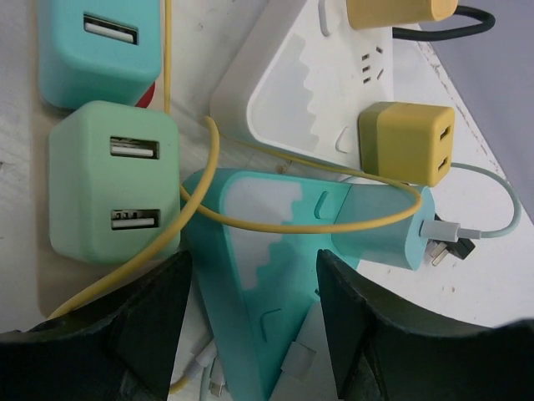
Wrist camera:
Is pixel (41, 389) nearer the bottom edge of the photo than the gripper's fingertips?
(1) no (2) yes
2
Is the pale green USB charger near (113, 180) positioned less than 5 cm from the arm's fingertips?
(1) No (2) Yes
1
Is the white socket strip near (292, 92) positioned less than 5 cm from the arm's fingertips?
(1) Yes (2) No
2
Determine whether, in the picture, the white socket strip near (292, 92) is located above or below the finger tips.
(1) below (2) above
2
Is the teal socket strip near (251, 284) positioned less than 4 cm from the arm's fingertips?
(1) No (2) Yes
2
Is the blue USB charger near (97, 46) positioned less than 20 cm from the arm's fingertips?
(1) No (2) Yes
2
